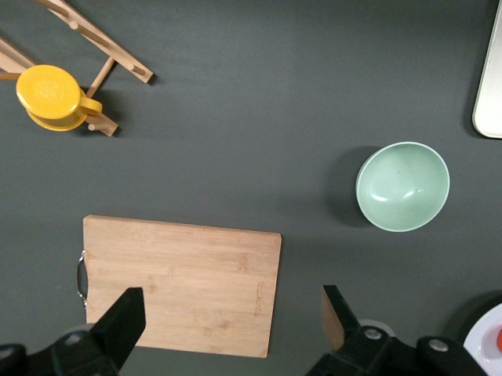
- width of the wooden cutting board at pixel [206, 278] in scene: 12.8 inches
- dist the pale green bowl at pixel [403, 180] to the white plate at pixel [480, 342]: 12.6 inches
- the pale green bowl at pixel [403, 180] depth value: 19.0 inches
